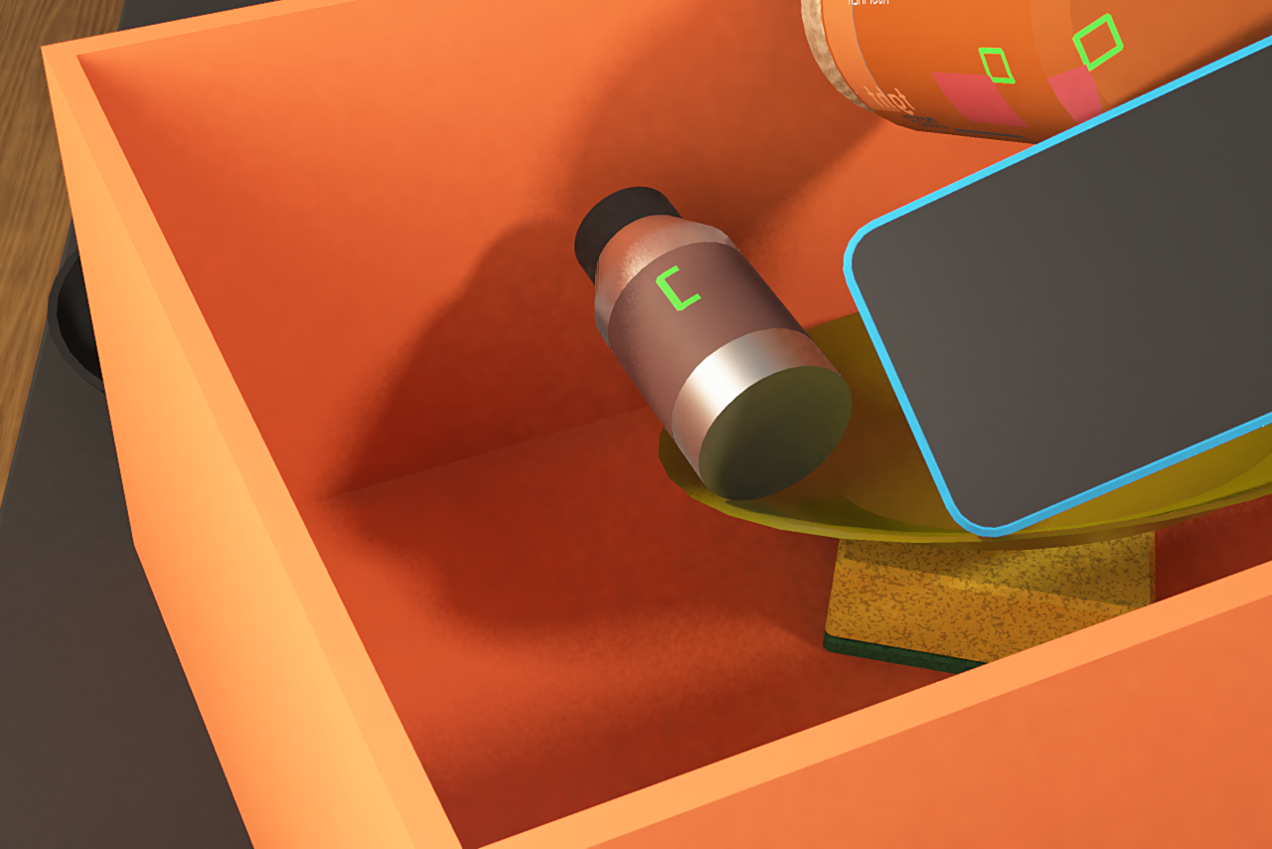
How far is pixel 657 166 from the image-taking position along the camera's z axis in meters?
0.56

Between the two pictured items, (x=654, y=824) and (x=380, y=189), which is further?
(x=380, y=189)

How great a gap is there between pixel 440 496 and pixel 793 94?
6.33 inches

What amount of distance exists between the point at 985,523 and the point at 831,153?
0.658 ft

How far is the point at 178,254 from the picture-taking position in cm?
50.8

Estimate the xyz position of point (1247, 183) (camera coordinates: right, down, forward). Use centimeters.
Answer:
(13.0, -5.1, 41.1)

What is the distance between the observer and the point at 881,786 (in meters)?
0.33

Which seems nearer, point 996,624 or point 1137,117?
point 1137,117

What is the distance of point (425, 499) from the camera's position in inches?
23.24

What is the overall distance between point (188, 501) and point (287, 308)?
4.41 inches

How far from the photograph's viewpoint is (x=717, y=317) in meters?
0.47

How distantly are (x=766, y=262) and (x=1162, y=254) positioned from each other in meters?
0.21

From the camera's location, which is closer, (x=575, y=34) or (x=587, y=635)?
(x=575, y=34)

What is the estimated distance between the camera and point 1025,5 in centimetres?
42.2

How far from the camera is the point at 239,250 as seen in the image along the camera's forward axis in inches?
20.30

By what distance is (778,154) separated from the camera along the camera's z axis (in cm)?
58.1

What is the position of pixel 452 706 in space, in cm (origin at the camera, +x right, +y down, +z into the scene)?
(-5.0, 7.7, 53.1)
